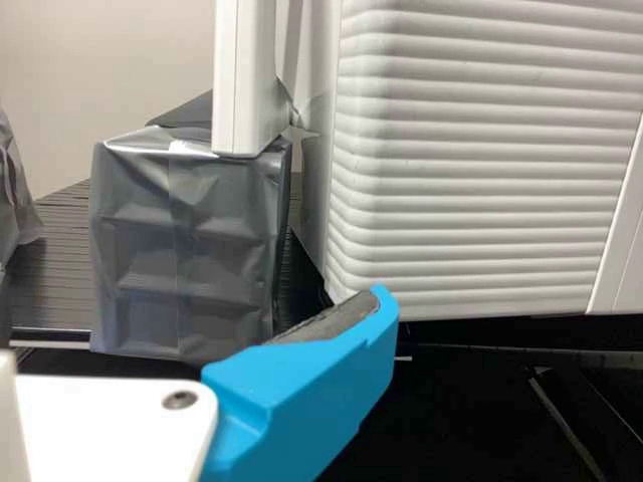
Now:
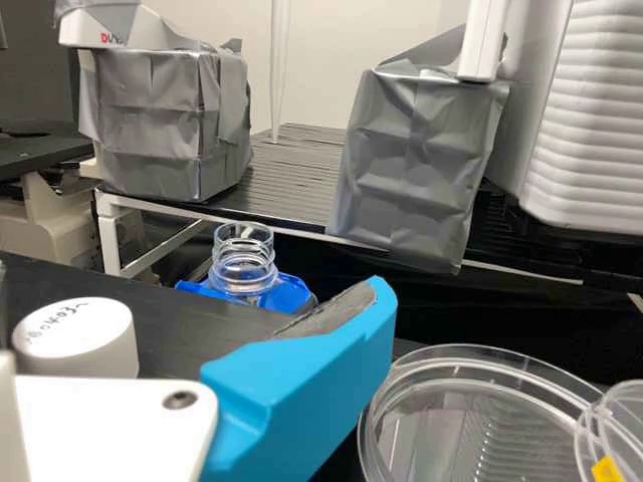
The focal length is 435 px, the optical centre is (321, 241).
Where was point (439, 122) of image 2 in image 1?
[206, 205]
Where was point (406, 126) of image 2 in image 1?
[165, 211]
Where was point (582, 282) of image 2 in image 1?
[411, 358]
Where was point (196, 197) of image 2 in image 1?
out of view
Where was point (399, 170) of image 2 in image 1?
[169, 265]
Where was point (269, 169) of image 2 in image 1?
[62, 242]
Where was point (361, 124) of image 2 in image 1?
[105, 212]
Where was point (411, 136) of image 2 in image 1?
[174, 223]
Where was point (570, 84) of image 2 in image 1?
[346, 157]
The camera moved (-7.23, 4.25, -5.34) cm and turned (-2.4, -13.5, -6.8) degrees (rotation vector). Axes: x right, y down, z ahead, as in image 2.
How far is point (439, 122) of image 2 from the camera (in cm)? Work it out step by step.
In image 1: (206, 205)
Lens distortion: small
Without the rotation = (206, 205) rotated by (2.4, 13.5, 6.8) degrees = (317, 181)
Shift in x = 317 - 439 = -122 px
Pixels from centre = 317 - 321 = -4 px
Depth = (focal length * move right - pixels from centre * move ahead) / shift = (435 * (-7.23) - (-4) * (-5.34)) / (-122) = (-3145.05 - 21.36) / (-122) = -3166.41 / (-122) = 26.0 cm
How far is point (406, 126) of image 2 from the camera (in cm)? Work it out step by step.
In image 1: (165, 211)
Lens distortion: small
Without the rotation = (165, 211) rotated by (2.4, 13.5, 6.8) degrees = (278, 183)
Shift in x = 278 - 406 = -128 px
Pixels from centre = 278 - 321 = -43 px
Depth = (focal length * move right - pixels from centre * move ahead) / shift = (435 * (-7.23) - (-43) * (-5.34)) / (-128) = (-3145.05 - 229.62) / (-128) = -3374.67 / (-128) = 26.4 cm
